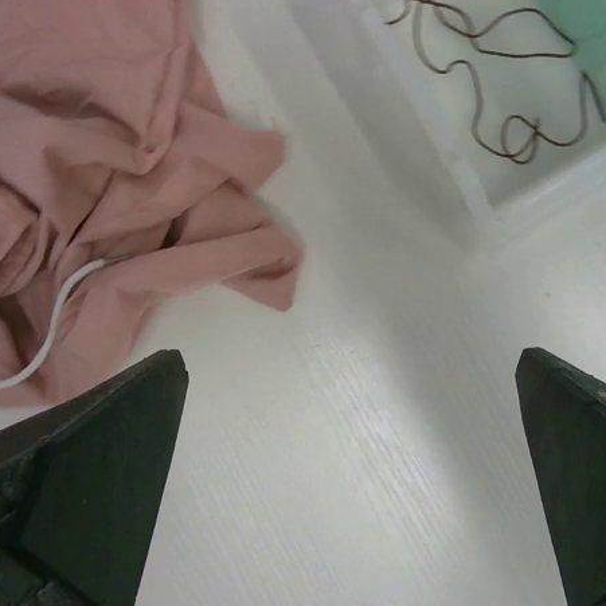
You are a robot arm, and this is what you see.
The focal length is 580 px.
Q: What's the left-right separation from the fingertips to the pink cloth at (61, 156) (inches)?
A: 6 inches left
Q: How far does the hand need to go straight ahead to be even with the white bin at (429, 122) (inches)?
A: About 7 inches
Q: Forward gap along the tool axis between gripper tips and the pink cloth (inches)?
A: About 7 inches
